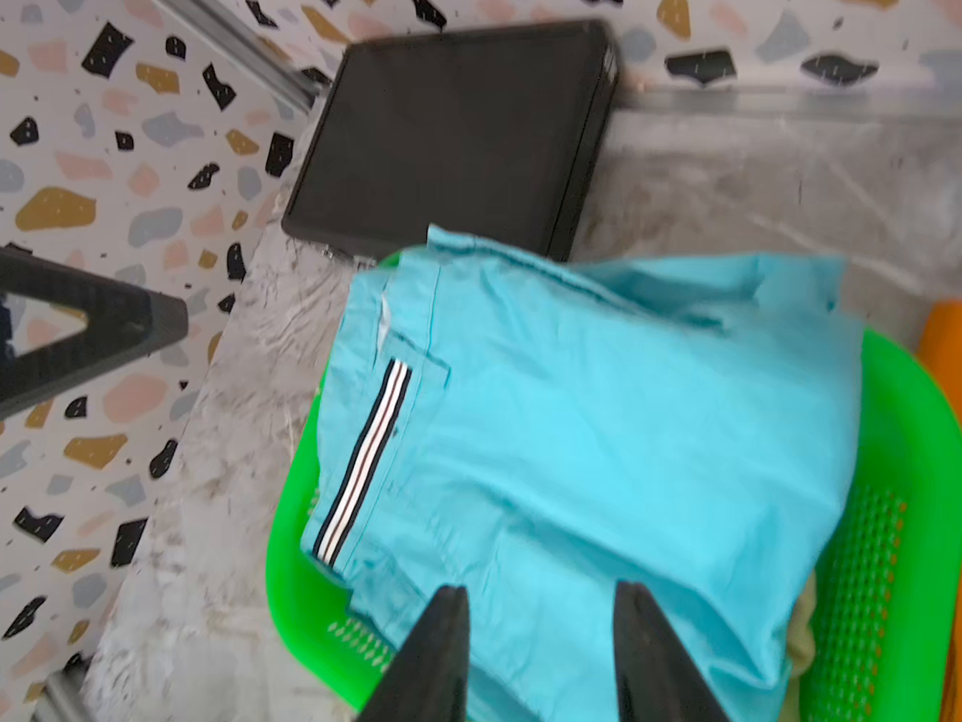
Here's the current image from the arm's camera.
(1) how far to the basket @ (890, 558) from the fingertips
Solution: 8 in
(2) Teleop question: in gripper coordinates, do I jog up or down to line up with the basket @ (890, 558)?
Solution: down
